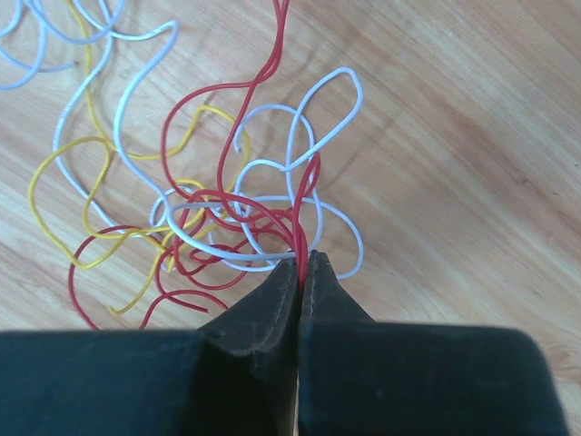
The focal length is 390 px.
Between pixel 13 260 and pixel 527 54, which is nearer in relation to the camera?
pixel 527 54

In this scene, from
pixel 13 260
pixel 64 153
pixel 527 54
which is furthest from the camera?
pixel 13 260

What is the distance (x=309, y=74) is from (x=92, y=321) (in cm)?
17.6

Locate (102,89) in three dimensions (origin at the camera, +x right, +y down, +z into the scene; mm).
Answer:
(-84, -58, 180)

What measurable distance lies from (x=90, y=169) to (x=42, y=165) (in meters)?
0.025

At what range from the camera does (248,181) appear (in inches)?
7.15

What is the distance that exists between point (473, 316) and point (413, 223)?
5.7cm

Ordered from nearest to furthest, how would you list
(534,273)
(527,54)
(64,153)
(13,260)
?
(527,54)
(534,273)
(64,153)
(13,260)

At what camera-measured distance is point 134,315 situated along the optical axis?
217 mm

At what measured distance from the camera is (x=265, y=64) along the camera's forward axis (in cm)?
16.4

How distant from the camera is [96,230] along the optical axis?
20.4 centimetres

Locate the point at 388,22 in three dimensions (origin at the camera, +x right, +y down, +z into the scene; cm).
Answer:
(3.9, -7.7, 15.0)

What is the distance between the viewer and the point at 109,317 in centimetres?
22.1

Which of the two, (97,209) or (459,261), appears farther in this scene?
(97,209)

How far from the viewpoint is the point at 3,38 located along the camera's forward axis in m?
0.180

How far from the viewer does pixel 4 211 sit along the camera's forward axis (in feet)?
0.688

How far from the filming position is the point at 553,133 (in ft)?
0.498

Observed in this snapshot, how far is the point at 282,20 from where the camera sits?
0.514ft

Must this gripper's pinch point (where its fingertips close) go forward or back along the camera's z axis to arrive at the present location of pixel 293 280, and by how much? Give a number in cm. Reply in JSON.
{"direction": "back", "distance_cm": 3.6}

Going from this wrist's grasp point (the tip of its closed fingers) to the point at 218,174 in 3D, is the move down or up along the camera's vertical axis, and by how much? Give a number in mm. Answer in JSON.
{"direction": "up", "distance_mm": 37}

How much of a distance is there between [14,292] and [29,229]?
4.3cm

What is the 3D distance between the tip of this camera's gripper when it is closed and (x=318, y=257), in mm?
13

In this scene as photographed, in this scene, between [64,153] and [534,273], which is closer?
[534,273]

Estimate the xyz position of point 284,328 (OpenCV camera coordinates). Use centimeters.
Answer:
(-0.1, 2.3, 8.3)

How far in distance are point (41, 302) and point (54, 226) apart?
1.96 inches

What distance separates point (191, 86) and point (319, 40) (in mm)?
59

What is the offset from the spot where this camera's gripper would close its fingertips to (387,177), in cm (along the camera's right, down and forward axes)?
(3.9, -3.5, 2.0)
